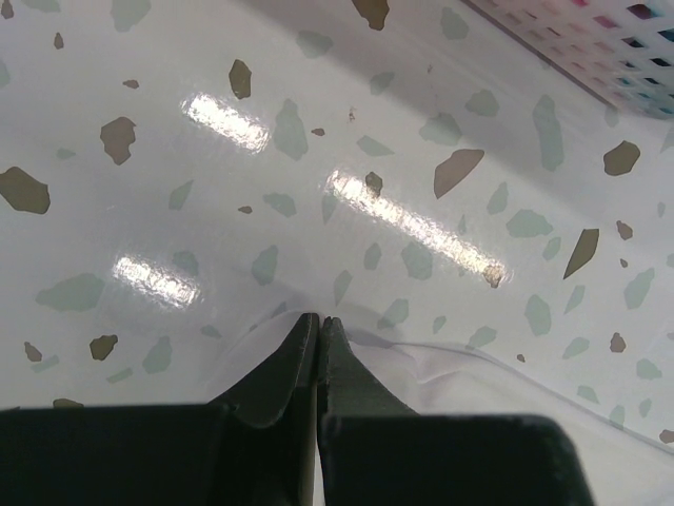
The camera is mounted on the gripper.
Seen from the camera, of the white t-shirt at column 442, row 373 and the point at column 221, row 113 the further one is the white t-shirt at column 442, row 373.
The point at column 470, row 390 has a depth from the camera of 19 cm.
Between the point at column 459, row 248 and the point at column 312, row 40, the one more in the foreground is the point at column 312, row 40.
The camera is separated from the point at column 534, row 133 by 18 cm.
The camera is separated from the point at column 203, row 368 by 17 cm.
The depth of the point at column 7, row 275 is 15 cm.
